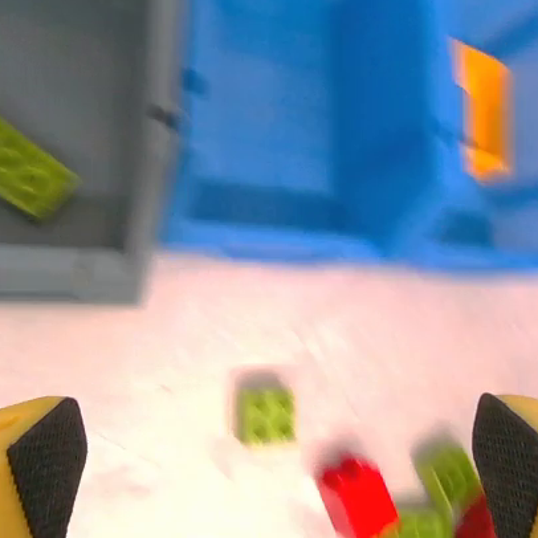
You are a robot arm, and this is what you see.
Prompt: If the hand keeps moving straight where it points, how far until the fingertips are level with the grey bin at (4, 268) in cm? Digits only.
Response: 13.7

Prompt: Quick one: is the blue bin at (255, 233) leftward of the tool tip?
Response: Yes

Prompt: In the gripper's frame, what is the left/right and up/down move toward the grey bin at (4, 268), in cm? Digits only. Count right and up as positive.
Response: (-12.4, -4.9)

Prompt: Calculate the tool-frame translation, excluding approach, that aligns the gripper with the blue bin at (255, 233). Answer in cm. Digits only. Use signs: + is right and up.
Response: (-1.1, -6.0)

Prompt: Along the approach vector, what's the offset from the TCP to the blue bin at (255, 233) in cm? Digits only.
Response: 19.4

